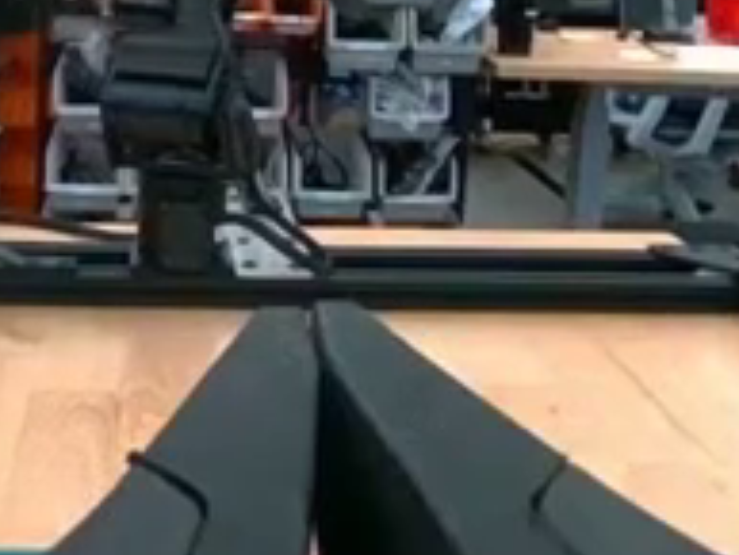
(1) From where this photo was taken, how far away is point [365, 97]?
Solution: Approximately 2322 mm
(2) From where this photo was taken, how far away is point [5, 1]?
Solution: Approximately 470 mm
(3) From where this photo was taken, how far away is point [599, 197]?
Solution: Approximately 3033 mm
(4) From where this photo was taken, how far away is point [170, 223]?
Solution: Approximately 758 mm
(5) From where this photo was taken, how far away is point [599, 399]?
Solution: Approximately 676 mm
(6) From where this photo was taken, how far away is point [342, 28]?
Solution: Approximately 2325 mm
